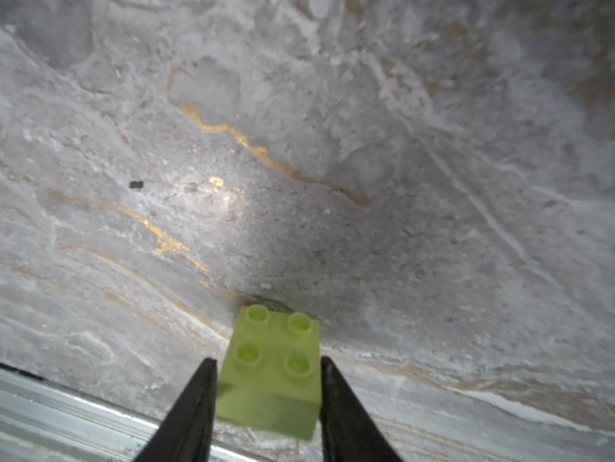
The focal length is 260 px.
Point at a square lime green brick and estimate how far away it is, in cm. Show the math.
Pixel: (269, 395)
Edge pixels: (224, 358), (320, 380)
Size in pixels = √((320 − 224)² + (380 − 358)²) = 98 px
Actual size ≈ 3.1 cm
Depth = focal length × actual size ÷ size in pixels = 260 × 3.1 ÷ 98 = 8.2 cm
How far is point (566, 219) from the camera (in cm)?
7.4
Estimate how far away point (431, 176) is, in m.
0.075
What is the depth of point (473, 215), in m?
0.077
